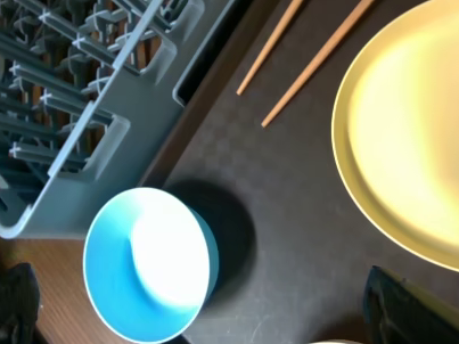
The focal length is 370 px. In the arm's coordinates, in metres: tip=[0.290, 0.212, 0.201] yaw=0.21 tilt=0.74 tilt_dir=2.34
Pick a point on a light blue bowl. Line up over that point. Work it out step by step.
Light blue bowl: pixel (149, 251)
Going straight down, the gripper lands at: (316, 252)
Error right in the picture ≈ -0.146 m
Error up in the picture ≈ -0.004 m
Picture right, in the arm's axes = (cos(yaw), sin(yaw)) = (cos(0.21), sin(0.21)) = (0.978, 0.208)
Picture up, in the arm's axes = (-sin(yaw), cos(yaw)) = (-0.208, 0.978)
Move = error right * picture right + error up * picture up = -0.146 * (0.978, 0.208) + (-0.004) * (-0.208, 0.978) = (-0.142, -0.034) m
New position = tip + move = (0.290, 0.212) + (-0.142, -0.034) = (0.148, 0.178) m
Length of the move = sqrt((-0.142)^2 + (-0.034)^2) = 0.146 m
Lined up before moving (within 0.02 m)? 0.146 >= 0.02, so no
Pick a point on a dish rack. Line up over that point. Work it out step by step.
Dish rack: pixel (99, 25)
Going straight down, the gripper lands at: (316, 252)
Error right in the picture ≈ -0.202 m
Error up in the picture ≈ 0.224 m
Picture right, in the arm's axes = (cos(yaw), sin(yaw)) = (cos(0.21), sin(0.21)) = (0.978, 0.208)
Picture up, in the arm's axes = (-sin(yaw), cos(yaw)) = (-0.208, 0.978)
Move = error right * picture right + error up * picture up = -0.202 * (0.978, 0.208) + 0.224 * (-0.208, 0.978) = (-0.244, 0.177) m
New position = tip + move = (0.290, 0.212) + (-0.244, 0.177) = (0.046, 0.389) m
Length of the move = sqrt((-0.244)^2 + 0.177^2) = 0.301 m
Lined up before moving (within 0.02 m)? 0.301 >= 0.02, so no
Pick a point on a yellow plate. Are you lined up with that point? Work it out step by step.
Yellow plate: pixel (448, 123)
Going straight down, the gripper lands at: (316, 252)
Error right in the picture ≈ 0.092 m
Error up in the picture ≈ 0.088 m
Picture right, in the arm's axes = (cos(yaw), sin(yaw)) = (cos(0.21), sin(0.21)) = (0.978, 0.208)
Picture up, in the arm's axes = (-sin(yaw), cos(yaw)) = (-0.208, 0.978)
Move = error right * picture right + error up * picture up = 0.092 * (0.978, 0.208) + 0.088 * (-0.208, 0.978) = (0.072, 0.105) m
New position = tip + move = (0.290, 0.212) + (0.072, 0.105) = (0.362, 0.317) m
Length of the move = sqrt(0.072^2 + 0.105^2) = 0.127 m
Lined up (within 0.02 m)? 0.127 >= 0.02, so no
